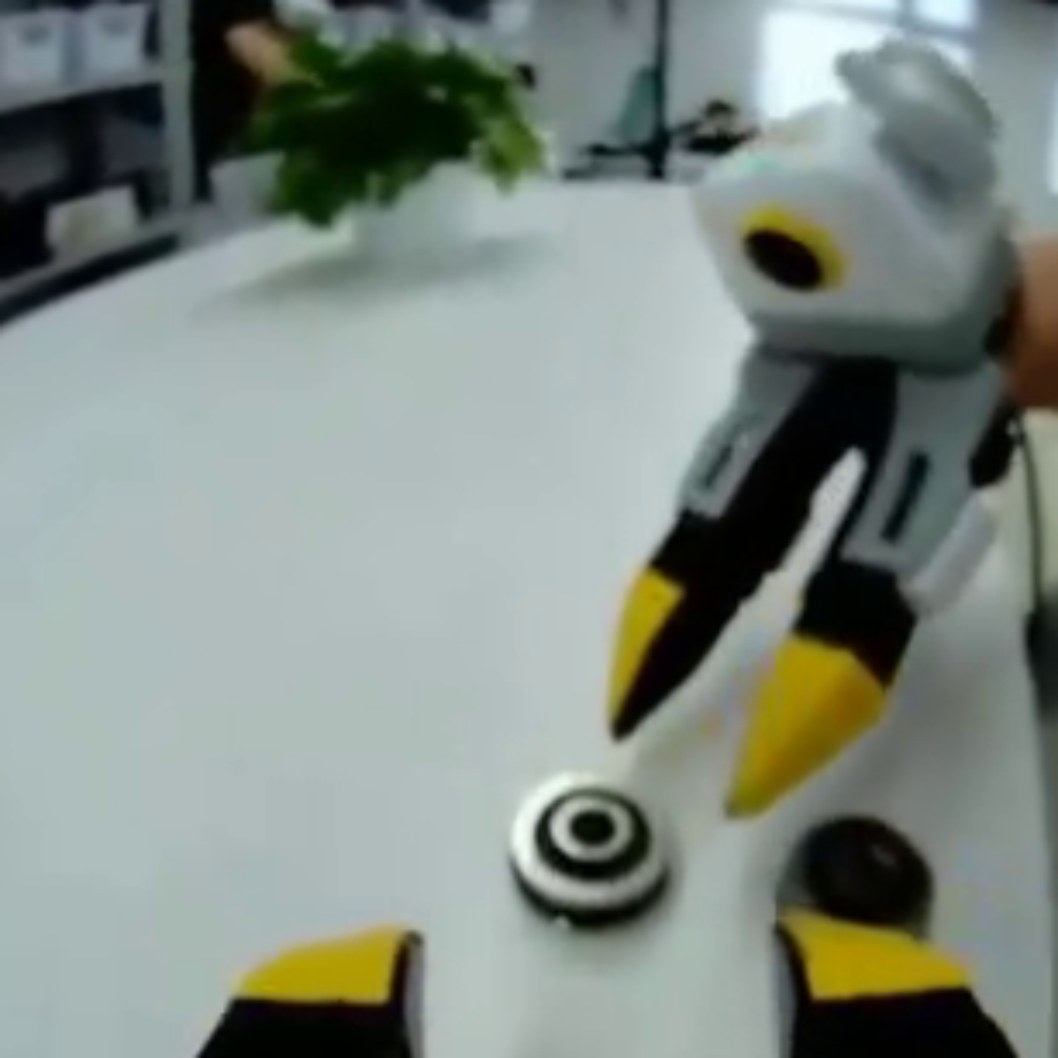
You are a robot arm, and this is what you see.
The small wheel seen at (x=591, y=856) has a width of 1.6 in.
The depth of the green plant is 24.2 in.
